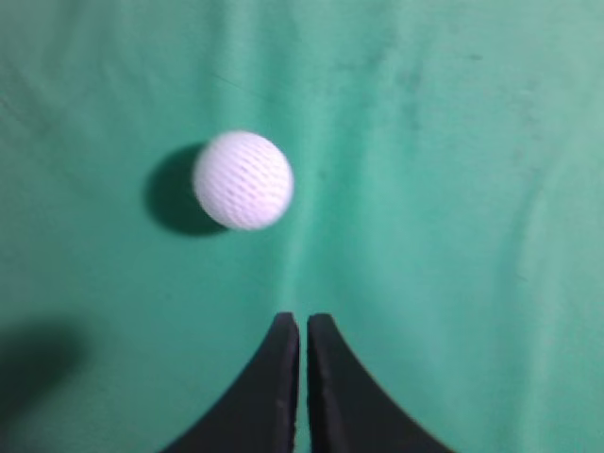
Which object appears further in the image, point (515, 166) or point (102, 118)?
point (515, 166)

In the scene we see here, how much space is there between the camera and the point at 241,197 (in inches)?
7.31

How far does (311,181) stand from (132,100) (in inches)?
3.59

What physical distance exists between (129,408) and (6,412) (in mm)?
56

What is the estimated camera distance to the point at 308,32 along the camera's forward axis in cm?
22.1

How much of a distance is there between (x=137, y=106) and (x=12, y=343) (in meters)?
0.12

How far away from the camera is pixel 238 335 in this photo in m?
0.23

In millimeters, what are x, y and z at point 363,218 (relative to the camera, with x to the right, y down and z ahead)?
(31, 5, 240)

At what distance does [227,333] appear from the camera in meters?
0.23

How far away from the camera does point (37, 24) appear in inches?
7.83

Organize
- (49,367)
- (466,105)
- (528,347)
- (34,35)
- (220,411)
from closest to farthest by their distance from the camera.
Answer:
(220,411) → (34,35) → (49,367) → (466,105) → (528,347)

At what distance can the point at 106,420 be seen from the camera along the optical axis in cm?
22.8

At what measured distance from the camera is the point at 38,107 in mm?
203

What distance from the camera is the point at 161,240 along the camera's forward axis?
0.726ft

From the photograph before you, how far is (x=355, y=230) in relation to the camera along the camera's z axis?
0.24 m

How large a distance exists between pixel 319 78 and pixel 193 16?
6.4 cm

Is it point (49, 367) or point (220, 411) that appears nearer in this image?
point (220, 411)

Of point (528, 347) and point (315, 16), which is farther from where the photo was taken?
point (528, 347)

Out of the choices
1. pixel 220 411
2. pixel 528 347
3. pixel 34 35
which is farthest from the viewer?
pixel 528 347

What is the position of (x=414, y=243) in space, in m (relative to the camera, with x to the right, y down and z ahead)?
(0.059, 0.018, 0.248)

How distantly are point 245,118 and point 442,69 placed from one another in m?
0.10

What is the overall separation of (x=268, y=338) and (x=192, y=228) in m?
0.13

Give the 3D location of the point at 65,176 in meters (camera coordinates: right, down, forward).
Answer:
(-0.107, -0.015, 0.209)
